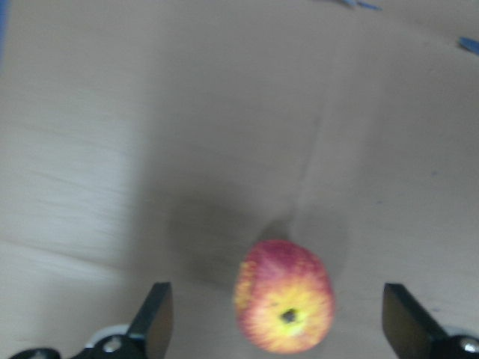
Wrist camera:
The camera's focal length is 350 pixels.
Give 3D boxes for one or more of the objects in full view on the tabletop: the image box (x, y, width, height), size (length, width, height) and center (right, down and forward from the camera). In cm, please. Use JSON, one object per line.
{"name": "red yellow apple", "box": [234, 239, 101, 115], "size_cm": [6.0, 6.0, 6.3], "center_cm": [2.8, 7.5, 24.1]}

